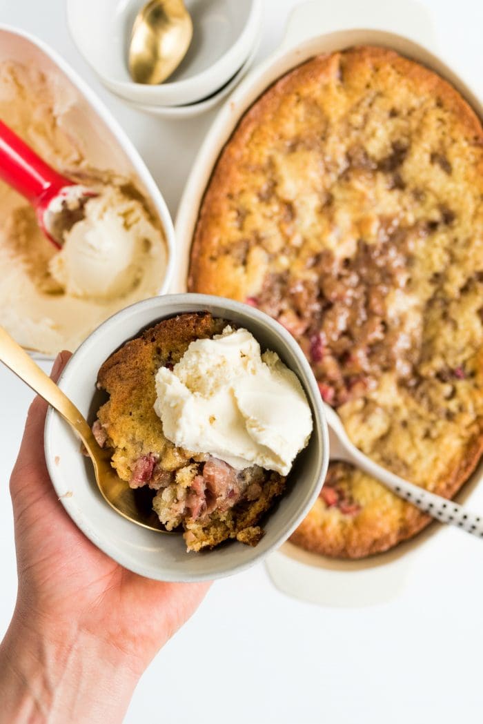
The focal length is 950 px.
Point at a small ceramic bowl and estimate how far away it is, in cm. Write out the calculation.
Pixel: (132, 535)
Edges: (171, 296), (179, 578)
Span in the image = sqrt((179 - 171)^2 + (578 - 296)^2) = 282 px
Physical span: about 12.0 cm
Distance = focal length * physical span / span in the image = 950 * 12.0 / 282 = 40.4 cm
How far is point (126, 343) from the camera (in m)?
0.426
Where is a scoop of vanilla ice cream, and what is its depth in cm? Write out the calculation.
Pixel: (234, 403)
Edges: (161, 367), (308, 439)
Span in the image = sqrt((308 - 161)^2 + (439 - 367)^2) = 164 px
Physical span: about 6.8 cm
Distance = focal length * physical span / span in the image = 950 * 6.8 / 164 = 39.4 cm
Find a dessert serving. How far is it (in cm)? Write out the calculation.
Pixel: (203, 425)
Edges: (156, 325), (255, 542)
Span in the image = sqrt((255 - 156)^2 + (542 - 325)^2) = 239 px
Physical span: about 10.2 cm
Distance = focal length * physical span / span in the image = 950 * 10.2 / 239 = 40.5 cm
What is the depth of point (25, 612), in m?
0.480
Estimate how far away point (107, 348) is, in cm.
41.9
